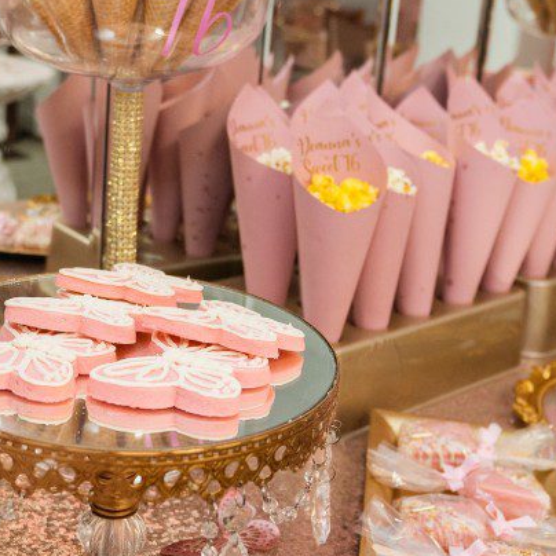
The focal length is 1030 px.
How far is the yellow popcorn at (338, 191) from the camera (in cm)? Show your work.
Edges: (306, 187), (379, 197)
Real span ≈ 7.6 cm
Apparent span = sqrt((379 - 306)^2 + (197 - 187)^2) = 74 px
Distance from the camera = focal length * real span / apparent span = 1030 * 7.6 / 74 = 105.8 cm
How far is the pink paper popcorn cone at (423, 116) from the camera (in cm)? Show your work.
Edges: (399, 101), (449, 137)
Real span ≈ 7.7 cm
Apparent span = sqrt((449 - 399)^2 + (137 - 101)^2) = 62 px
Distance from the camera = focal length * real span / apparent span = 1030 * 7.7 / 62 = 127.9 cm
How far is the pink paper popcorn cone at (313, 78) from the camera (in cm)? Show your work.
Edges: (286, 102), (343, 62)
Real span ≈ 9.5 cm
Apparent span = sqrt((343 - 286)^2 + (102 - 62)^2) = 70 px
Distance from the camera = focal length * real span / apparent span = 1030 * 9.5 / 70 = 139.8 cm
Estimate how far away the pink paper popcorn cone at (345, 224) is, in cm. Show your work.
Edges: (332, 105), (332, 343)
Real span ≈ 24.7 cm
Apparent span = 343 - 105 = 238 px
Distance from the camera = focal length * real span / apparent span = 1030 * 24.7 / 238 = 106.9 cm
